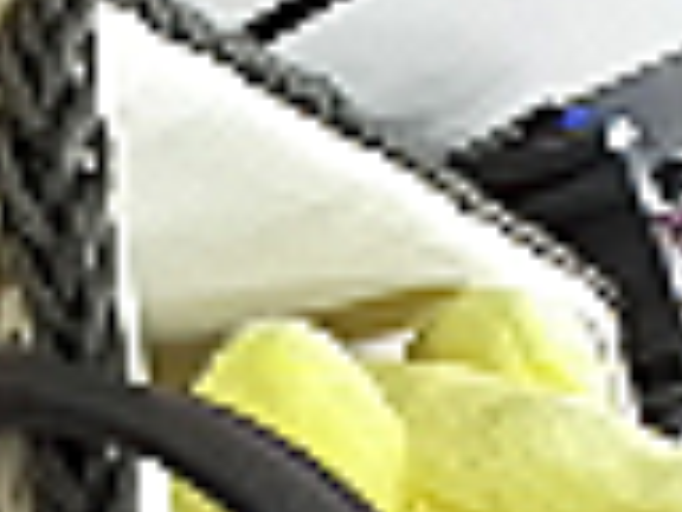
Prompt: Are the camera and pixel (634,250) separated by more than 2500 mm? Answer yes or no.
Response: no

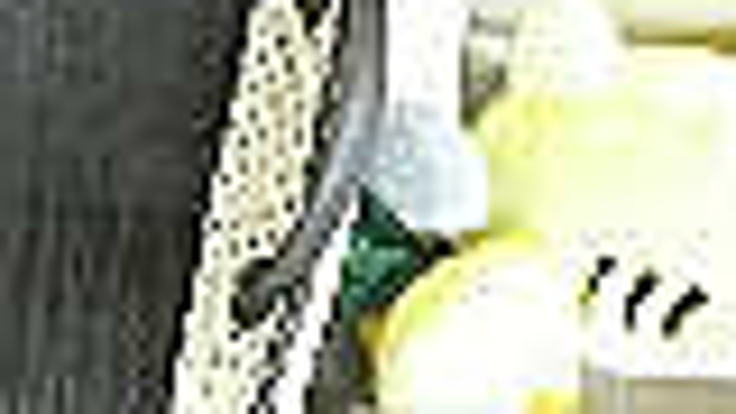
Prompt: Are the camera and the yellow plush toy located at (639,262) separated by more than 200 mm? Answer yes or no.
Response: yes

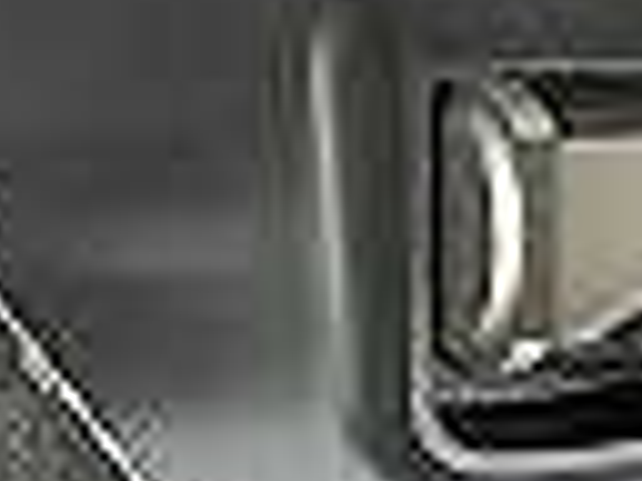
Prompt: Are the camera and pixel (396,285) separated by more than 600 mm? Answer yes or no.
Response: no

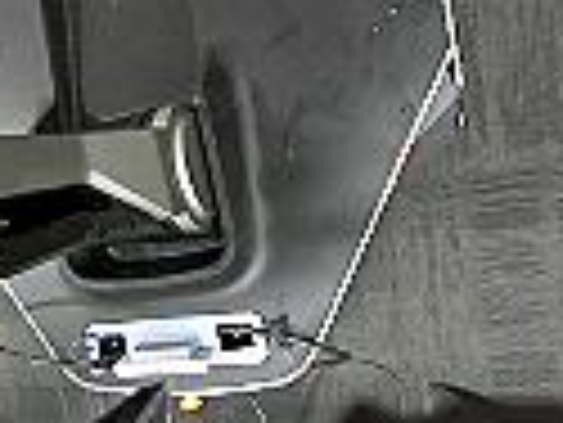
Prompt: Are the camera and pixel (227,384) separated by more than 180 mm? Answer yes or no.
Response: yes

